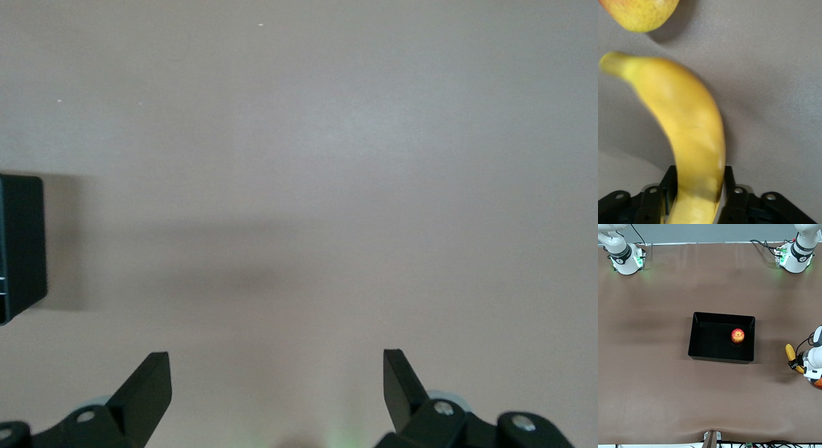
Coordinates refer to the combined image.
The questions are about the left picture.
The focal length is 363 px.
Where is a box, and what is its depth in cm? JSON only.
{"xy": [19, 244], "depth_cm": 57.1}
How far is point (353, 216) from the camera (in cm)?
63.7
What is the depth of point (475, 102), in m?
0.605
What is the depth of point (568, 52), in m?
0.591
